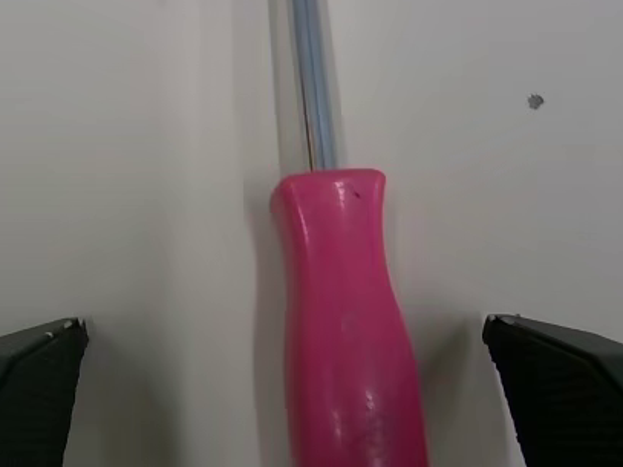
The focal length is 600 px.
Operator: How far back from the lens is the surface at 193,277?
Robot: about 10.3 cm
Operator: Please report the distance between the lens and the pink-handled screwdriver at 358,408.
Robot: about 8.8 cm
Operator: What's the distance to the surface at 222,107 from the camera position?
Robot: about 11.1 cm
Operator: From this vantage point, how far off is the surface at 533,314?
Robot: about 10.7 cm
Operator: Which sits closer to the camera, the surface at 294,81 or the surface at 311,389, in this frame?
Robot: the surface at 311,389
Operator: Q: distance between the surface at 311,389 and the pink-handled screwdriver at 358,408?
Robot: about 0.8 cm
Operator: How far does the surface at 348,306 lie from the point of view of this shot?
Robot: about 9.3 cm
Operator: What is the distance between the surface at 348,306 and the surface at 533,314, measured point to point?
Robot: about 3.6 cm
